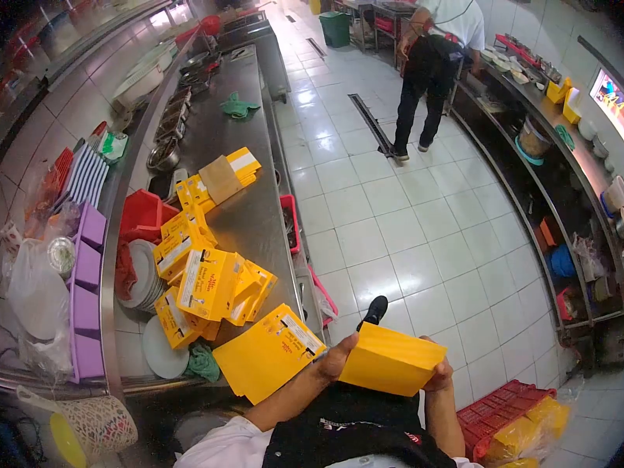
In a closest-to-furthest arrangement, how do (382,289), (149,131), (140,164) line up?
1. (140,164)
2. (149,131)
3. (382,289)

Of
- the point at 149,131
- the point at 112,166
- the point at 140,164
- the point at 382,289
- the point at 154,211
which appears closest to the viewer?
the point at 112,166

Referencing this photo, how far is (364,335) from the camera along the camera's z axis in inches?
13.74

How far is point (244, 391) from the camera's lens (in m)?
0.57

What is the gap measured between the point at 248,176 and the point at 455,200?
5.085ft

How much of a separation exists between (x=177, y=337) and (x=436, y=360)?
62.3 centimetres

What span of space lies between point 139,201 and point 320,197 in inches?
51.12

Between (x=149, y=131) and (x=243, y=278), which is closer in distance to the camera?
(x=243, y=278)

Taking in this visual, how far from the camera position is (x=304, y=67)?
271.7 cm

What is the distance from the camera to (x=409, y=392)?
0.35 m

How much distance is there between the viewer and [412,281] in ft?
4.73

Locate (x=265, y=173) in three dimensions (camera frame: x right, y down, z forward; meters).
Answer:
(-0.176, -0.228, 0.876)

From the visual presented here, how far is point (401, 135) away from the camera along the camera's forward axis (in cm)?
159.1

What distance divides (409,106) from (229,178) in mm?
1351

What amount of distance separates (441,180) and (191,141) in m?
1.87

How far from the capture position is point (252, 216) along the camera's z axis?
0.83 meters

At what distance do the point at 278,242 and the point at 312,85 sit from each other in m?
2.50

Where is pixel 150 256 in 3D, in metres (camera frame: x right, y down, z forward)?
(-0.497, 0.065, 0.612)

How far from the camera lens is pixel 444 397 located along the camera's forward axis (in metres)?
0.33

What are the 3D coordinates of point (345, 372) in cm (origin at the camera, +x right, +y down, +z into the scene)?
(6.0, 25.1, 38.0)

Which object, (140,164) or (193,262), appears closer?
(193,262)

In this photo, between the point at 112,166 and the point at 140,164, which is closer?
the point at 112,166

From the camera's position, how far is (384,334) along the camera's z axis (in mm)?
340
